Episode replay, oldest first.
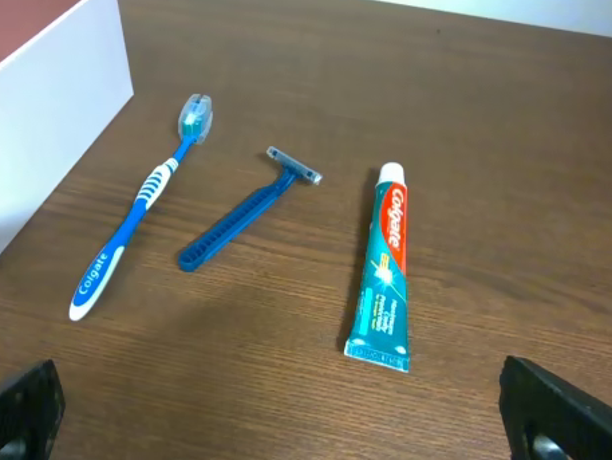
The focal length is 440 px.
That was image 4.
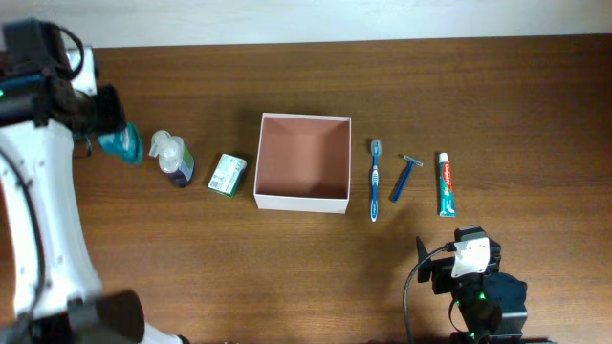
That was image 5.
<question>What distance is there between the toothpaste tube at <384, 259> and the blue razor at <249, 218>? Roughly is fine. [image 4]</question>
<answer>Approximately 4 in.</answer>
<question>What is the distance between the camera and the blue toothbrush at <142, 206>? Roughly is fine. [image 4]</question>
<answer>Approximately 11 in.</answer>
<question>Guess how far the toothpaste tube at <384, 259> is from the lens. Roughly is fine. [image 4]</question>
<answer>Approximately 10 in.</answer>
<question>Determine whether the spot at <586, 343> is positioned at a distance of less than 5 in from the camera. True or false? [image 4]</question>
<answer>False.</answer>
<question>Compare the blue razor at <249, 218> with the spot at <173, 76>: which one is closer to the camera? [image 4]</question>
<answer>The blue razor at <249, 218>.</answer>
